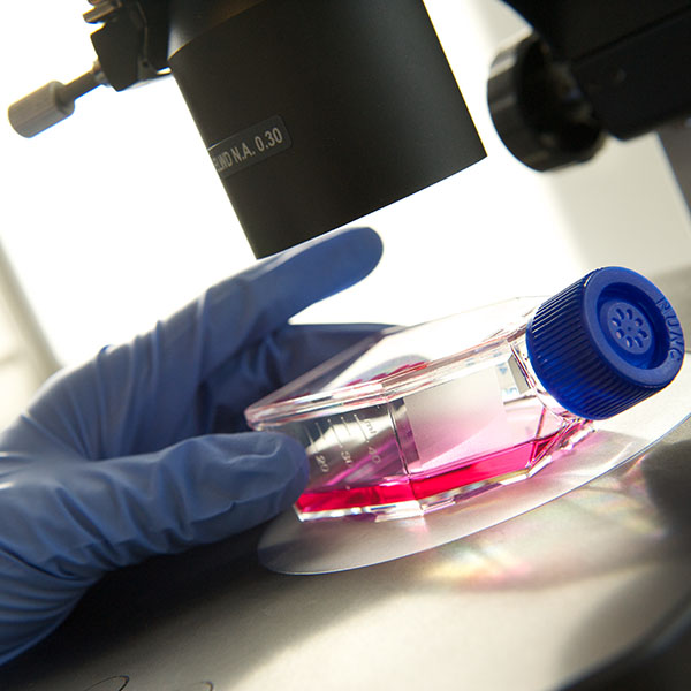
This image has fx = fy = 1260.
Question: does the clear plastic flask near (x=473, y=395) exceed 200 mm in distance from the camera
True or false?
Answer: true

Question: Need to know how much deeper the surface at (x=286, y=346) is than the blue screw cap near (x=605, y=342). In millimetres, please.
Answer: 127 mm

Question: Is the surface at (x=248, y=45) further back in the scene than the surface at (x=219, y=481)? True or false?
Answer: false

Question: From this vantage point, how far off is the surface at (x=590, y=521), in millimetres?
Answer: 237 mm

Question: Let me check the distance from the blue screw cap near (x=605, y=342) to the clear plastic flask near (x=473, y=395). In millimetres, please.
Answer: 39 mm

